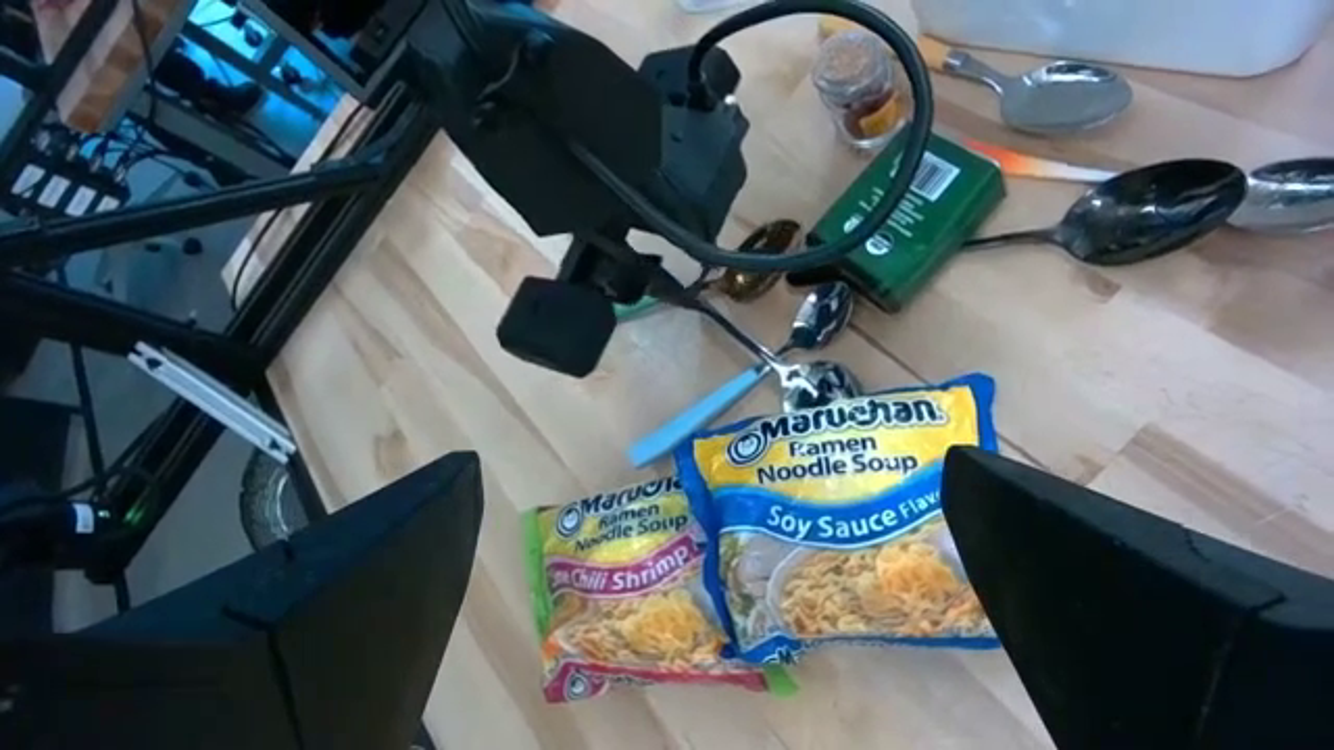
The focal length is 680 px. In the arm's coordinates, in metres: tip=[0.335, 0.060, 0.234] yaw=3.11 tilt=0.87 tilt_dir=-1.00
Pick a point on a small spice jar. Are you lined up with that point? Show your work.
Small spice jar: pixel (855, 65)
Going straight down, the gripper lands at: (993, 556)
Offset right in the picture ~ -0.022 m
Offset up in the picture ~ 0.237 m
Picture right, in the arm's axes = (cos(yaw), sin(yaw)) = (cos(3.11), sin(3.11)) = (-1.000, 0.032)
Picture up, in the arm's axes = (-sin(yaw), cos(yaw)) = (-0.032, -1.000)
Move = offset right * picture right + offset up * picture up = -0.022 * (-1.000, 0.032) + 0.237 * (-0.032, -1.000) = (0.014, -0.238) m
New position = tip + move = (0.335, 0.060) + (0.014, -0.238) = (0.349, -0.178) m
Distance to move = sqrt(0.014**2 + (-0.238)**2) = 0.238 m
Lined up (within 0.02 m)? 0.238 >= 0.02, so no
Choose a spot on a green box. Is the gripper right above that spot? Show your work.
Green box: pixel (955, 194)
Going straight down, the gripper lands at: (993, 556)
Offset right in the picture ~ 0.012 m (measured parallel to the ground, though from here the point appears left of the landing spot)
Offset up in the picture ~ 0.164 m
Picture right, in the arm's axes = (cos(yaw), sin(yaw)) = (cos(3.11), sin(3.11)) = (-1.000, 0.032)
Picture up, in the arm's axes = (-sin(yaw), cos(yaw)) = (-0.032, -1.000)
Move = offset right * picture right + offset up * picture up = 0.012 * (-1.000, 0.032) + 0.164 * (-0.032, -1.000) = (-0.017, -0.164) m
New position = tip + move = (0.335, 0.060) + (-0.017, -0.164) = (0.318, -0.104) m
Distance to move = sqrt((-0.017)**2 + (-0.164)**2) = 0.165 m
Lined up (within 0.02 m)? 0.165 >= 0.02, so no
